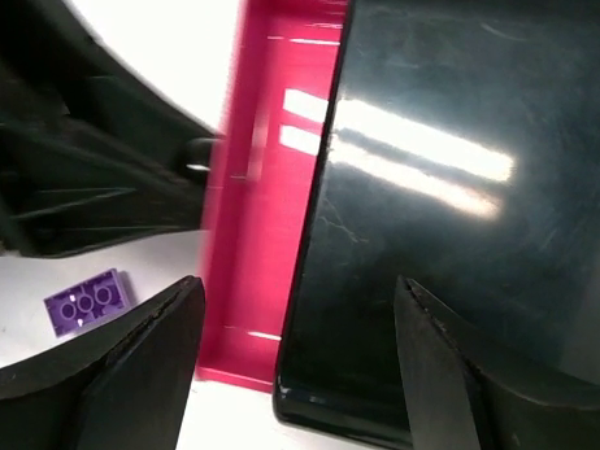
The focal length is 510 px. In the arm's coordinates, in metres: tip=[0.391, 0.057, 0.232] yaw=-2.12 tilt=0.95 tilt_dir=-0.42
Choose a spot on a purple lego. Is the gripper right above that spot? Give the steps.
Purple lego: at (83, 306)
Spot straight below the gripper: (318, 284)
Error right in the image ≈ -0.210 m
Error up in the image ≈ -0.027 m
Image right, in the arm's axes = (cos(yaw), sin(yaw)) = (cos(-2.12), sin(-2.12)) = (-0.522, -0.853)
Image up, in the arm's axes = (-sin(yaw), cos(yaw)) = (0.853, -0.522)
Move = error right · image right + error up · image up = -0.210 · (-0.522, -0.853) + (-0.027) · (0.853, -0.522) = (0.087, 0.193) m
Target = tip + move = (0.391, 0.057) + (0.087, 0.193) = (0.478, 0.250) m
Length of the move = √(0.087² + 0.193²) = 0.212 m
Lined up (within 0.02 m)? 0.212 ≥ 0.02, so no
